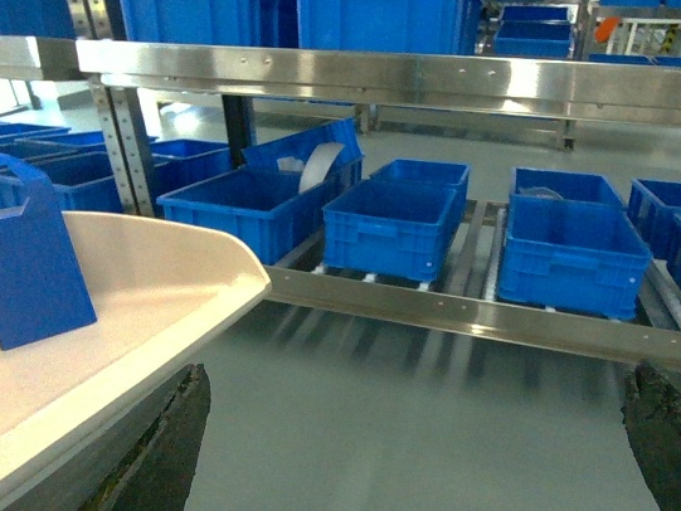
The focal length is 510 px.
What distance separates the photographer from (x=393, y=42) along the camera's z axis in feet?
3.323

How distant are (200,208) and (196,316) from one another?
1.168 metres

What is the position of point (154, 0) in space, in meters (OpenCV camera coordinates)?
(-0.417, -0.573, 1.155)

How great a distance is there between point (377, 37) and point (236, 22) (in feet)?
1.077

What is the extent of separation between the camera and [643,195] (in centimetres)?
167.6

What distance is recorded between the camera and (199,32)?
1.153m

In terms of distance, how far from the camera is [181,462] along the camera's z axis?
0.288 feet

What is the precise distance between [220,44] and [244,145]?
89.4 cm

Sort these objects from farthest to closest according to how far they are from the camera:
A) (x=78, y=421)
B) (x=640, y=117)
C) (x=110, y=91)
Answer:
(x=110, y=91)
(x=640, y=117)
(x=78, y=421)

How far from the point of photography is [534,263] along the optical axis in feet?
3.958

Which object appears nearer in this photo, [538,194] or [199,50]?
[199,50]

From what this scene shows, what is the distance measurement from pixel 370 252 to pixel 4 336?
3.802ft

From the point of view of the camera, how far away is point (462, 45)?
1054 mm

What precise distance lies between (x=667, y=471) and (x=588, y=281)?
121.9cm

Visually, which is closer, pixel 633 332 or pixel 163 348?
pixel 163 348

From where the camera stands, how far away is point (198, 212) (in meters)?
1.385

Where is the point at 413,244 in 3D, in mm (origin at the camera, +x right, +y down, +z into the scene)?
(195, -29, 1335)

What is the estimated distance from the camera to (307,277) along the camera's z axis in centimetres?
134.3

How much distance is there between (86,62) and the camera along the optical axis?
4.107 ft

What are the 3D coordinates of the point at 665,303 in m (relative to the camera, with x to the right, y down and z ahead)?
(0.849, 0.127, 1.263)

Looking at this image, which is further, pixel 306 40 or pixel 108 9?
pixel 108 9

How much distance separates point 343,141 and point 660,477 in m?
1.912

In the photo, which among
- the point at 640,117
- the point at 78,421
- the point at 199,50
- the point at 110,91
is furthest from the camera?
the point at 110,91
